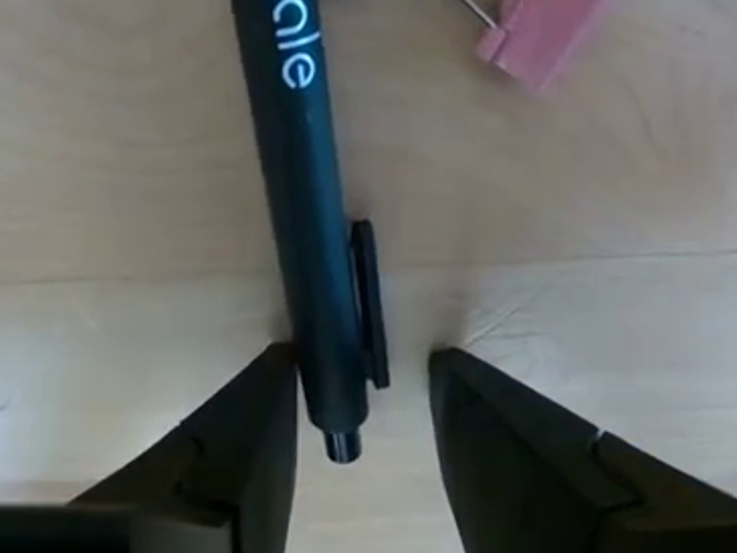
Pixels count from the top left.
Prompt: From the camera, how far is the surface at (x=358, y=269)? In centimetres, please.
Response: 9.6 centimetres

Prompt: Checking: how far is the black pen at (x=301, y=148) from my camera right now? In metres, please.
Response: 0.082 metres

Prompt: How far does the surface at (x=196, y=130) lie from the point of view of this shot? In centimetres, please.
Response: 8.7 centimetres

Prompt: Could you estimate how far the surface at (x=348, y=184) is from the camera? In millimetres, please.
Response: 92 millimetres

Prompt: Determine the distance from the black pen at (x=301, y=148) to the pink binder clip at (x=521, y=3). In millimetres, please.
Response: 32 millimetres

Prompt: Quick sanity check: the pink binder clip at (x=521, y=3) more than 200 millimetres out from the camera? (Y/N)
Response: N

